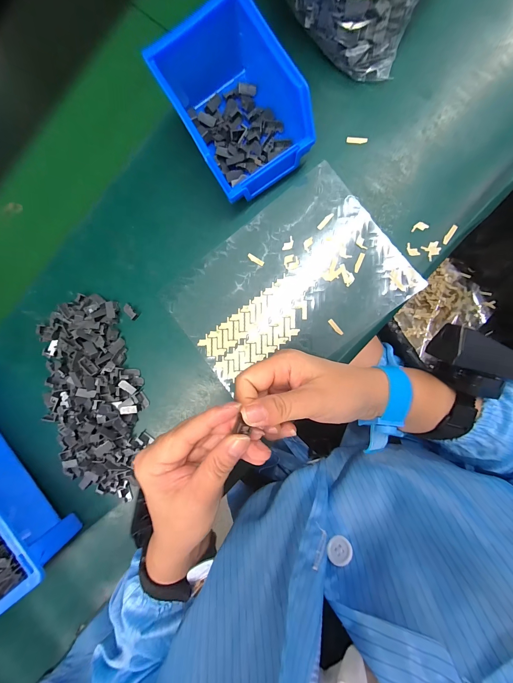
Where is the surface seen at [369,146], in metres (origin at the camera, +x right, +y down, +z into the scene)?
(0.126, -0.218, 0.295)

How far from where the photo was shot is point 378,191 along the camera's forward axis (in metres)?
0.295

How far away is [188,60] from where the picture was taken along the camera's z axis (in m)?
0.266

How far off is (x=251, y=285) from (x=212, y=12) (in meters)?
0.245

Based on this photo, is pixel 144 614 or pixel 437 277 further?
pixel 437 277

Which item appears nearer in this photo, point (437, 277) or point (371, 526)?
point (371, 526)

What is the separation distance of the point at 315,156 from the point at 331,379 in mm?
263

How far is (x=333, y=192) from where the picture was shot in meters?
0.299

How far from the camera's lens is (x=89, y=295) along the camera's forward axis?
33.5 centimetres

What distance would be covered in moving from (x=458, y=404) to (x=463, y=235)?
0.619 ft

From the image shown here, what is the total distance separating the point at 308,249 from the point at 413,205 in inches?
4.87

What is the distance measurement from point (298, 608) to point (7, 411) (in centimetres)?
40.9

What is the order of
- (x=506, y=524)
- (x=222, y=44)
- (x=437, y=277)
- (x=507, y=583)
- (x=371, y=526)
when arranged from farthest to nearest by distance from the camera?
(x=437, y=277), (x=222, y=44), (x=371, y=526), (x=506, y=524), (x=507, y=583)

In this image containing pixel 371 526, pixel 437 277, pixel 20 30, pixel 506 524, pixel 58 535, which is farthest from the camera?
pixel 437 277

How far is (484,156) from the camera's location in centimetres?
28.7

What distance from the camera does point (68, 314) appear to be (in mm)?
324

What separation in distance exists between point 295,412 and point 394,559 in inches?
4.82

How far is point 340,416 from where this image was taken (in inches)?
7.30

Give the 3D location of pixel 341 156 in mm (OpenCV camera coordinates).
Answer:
(96, -208, 298)

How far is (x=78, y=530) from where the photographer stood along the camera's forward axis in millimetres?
340

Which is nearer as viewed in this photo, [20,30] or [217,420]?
[217,420]

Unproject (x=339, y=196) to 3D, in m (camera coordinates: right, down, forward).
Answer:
(0.094, -0.164, 0.298)

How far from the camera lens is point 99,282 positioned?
0.332 meters
